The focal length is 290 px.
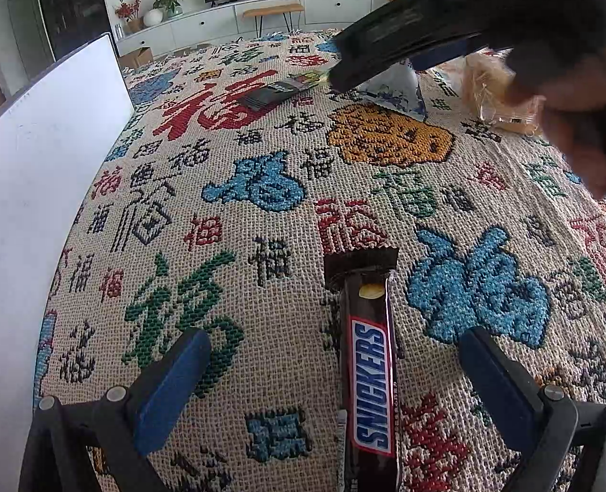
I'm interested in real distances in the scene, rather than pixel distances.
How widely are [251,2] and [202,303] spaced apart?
2.653m

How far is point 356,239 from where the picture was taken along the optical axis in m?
0.135

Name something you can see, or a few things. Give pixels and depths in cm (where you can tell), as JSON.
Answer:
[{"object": "white box", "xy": [19, 185]}, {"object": "patterned cloth", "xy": [257, 185], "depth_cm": 16.3}]

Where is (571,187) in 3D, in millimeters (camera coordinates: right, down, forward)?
(194, -44, 144)

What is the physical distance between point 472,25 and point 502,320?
11.5 centimetres

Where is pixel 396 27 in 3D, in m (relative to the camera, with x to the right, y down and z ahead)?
(0.029, -0.074, 0.075)

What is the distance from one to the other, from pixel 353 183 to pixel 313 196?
0.078 ft

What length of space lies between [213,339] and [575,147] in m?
0.166

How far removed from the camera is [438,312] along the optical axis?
0.110 m

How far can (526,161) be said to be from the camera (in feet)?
0.532

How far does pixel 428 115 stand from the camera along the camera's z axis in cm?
19.8

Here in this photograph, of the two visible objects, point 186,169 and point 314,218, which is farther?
point 186,169

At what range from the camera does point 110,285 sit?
133 mm

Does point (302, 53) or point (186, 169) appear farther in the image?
point (302, 53)

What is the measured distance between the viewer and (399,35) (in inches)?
3.00

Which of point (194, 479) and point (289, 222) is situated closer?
point (194, 479)

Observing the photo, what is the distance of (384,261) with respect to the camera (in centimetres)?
10.5

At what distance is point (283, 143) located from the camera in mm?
184
